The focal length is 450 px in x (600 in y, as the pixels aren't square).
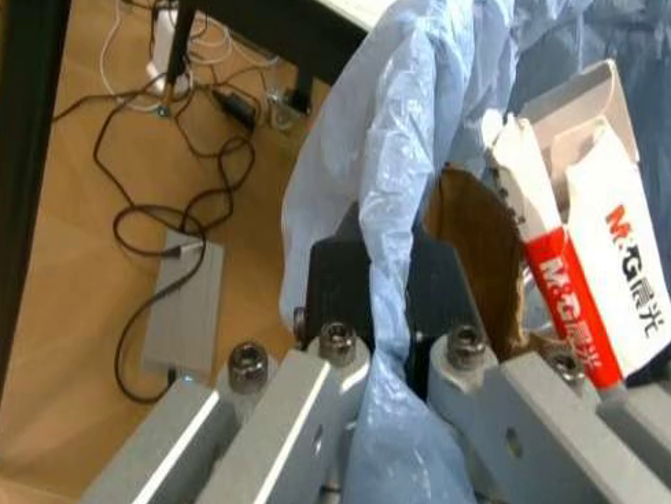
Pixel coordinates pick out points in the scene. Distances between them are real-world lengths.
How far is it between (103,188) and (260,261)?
0.39m

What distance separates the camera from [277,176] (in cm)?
131.9

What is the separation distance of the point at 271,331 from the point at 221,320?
11.6 cm

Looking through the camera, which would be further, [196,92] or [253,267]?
[196,92]

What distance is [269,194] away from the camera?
1269 millimetres

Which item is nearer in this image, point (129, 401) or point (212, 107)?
point (129, 401)

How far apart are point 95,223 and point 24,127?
64.5cm

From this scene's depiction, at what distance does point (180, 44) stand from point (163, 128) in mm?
199

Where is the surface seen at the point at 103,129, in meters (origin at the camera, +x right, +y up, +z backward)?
(-0.597, 0.236, -1.130)

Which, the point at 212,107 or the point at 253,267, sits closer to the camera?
the point at 253,267

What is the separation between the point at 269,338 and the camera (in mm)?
1041

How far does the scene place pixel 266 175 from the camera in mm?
1300

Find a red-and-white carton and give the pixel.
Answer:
(589, 283)

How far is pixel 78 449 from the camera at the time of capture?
783 mm

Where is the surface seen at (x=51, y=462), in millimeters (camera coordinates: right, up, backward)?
(-481, -266, -758)

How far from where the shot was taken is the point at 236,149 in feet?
4.27

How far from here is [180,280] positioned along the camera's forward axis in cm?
97.2

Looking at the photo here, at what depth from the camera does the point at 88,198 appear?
1.02 m
